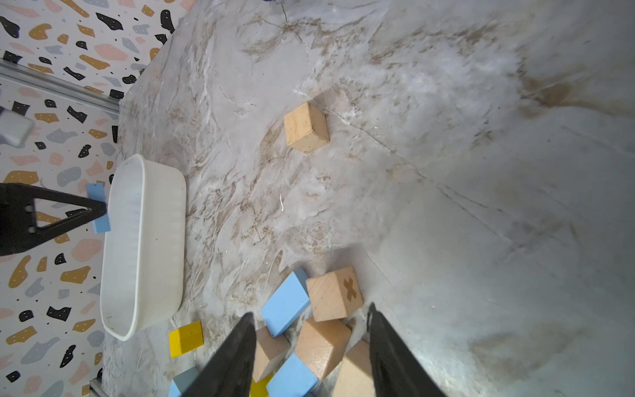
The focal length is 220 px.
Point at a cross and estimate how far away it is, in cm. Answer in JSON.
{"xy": [351, 294], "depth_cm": 17.1}
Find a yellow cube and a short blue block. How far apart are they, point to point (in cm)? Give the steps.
Yellow cube: pixel (186, 336), depth ≈ 29.0 cm
Short blue block: pixel (287, 302), depth ≈ 20.7 cm
Gap in the image plane ≈ 16.2 cm
Depth gap = 29.0 - 20.7 = 8.3 cm
Distance = √(gap in the image plane² + depth gap²) = √(16.2² + 8.3²) = 18.2 cm
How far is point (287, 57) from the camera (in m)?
0.260
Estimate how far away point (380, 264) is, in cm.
17.6
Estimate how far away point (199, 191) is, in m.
0.346
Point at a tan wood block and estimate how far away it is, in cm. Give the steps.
Location: (305, 120)
Edges: (285, 131), (326, 123)
Span in the image = √((326 - 285)² + (131 - 123)²) = 42 px
Physical span ≈ 3.9 cm
Depth = focal length · physical span / span in the image = 220 · 3.9 / 42 = 20.4 cm
